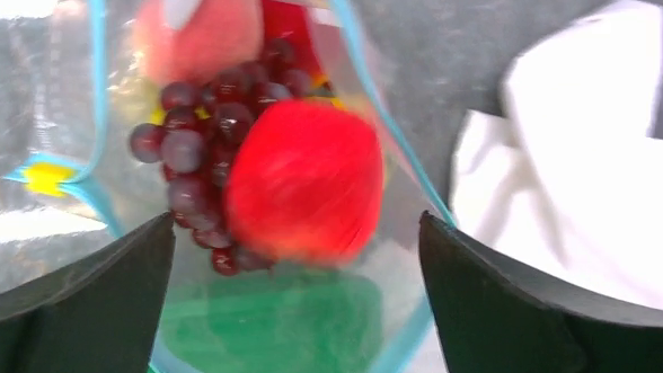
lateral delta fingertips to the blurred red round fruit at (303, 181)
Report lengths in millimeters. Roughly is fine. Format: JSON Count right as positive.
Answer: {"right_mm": 3}
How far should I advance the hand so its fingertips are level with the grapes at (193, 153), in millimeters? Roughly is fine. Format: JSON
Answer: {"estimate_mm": 47}
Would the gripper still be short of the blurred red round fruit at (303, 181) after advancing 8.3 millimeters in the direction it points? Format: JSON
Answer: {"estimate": true}
